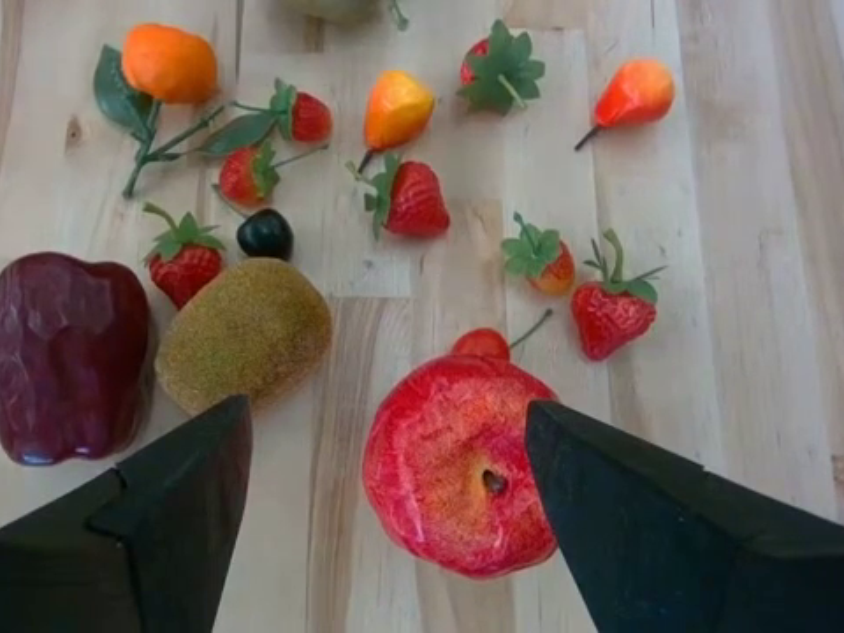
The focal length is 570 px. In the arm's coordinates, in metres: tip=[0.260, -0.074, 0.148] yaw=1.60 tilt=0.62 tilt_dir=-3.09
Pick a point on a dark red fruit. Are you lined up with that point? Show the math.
Dark red fruit: at (60, 352)
Where the gripper would land if it went straight down: (374, 448)
Offset right in the picture ~ -0.113 m
Offset up in the picture ~ 0.034 m
Picture right, in the arm's axes = (cos(yaw), sin(yaw)) = (cos(1.60), sin(1.60)) = (-0.029, 1.000)
Picture up, in the arm's axes = (-sin(yaw), cos(yaw)) = (-1.000, -0.029)
Move = offset right * picture right + offset up * picture up = -0.113 * (-0.029, 1.000) + 0.034 * (-1.000, -0.029) = (-0.031, -0.114) m
Target = tip + move = (0.260, -0.074) + (-0.031, -0.114) = (0.229, -0.188) m
Length of the move = sqrt((-0.031)**2 + (-0.114)**2) = 0.118 m
Lined up (within 0.02 m)? 0.118 >= 0.02, so no
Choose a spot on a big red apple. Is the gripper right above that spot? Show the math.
Big red apple: at (456, 466)
Where the gripper would land if it went straight down: (374, 448)
Offset right in the picture ~ 0.026 m
Offset up in the picture ~ -0.007 m
Picture right, in the arm's axes = (cos(yaw), sin(yaw)) = (cos(1.60), sin(1.60)) = (-0.029, 1.000)
Picture up, in the arm's axes = (-sin(yaw), cos(yaw)) = (-1.000, -0.029)
Move = offset right * picture right + offset up * picture up = 0.026 * (-0.029, 1.000) + (-0.007) * (-1.000, -0.029) = (0.006, 0.026) m
Target = tip + move = (0.260, -0.074) + (0.006, 0.026) = (0.266, -0.048) m
Length of the move = sqrt(0.006**2 + 0.026**2) = 0.027 m
Lined up (within 0.02 m)? 0.027 >= 0.02, so no
